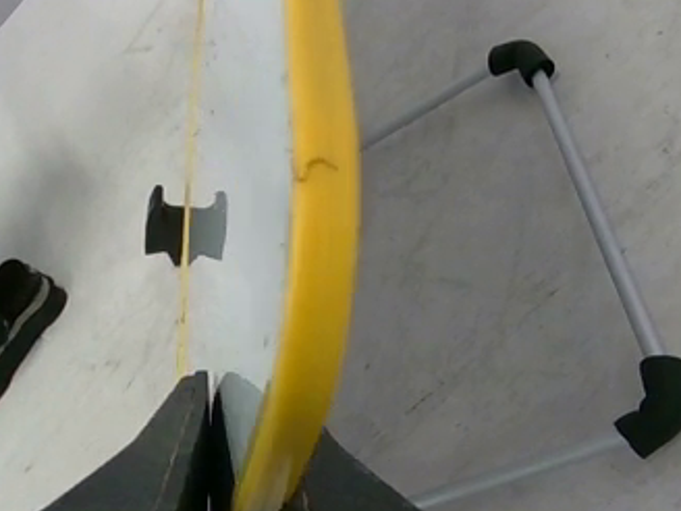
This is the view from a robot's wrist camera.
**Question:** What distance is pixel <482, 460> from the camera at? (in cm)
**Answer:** 23.0

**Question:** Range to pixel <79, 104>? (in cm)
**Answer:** 51.2

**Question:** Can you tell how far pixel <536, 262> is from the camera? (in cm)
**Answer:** 25.5

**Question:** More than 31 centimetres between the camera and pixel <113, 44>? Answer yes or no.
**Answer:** yes

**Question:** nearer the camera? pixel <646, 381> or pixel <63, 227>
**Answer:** pixel <646, 381>

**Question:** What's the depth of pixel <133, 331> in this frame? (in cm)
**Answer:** 35.7

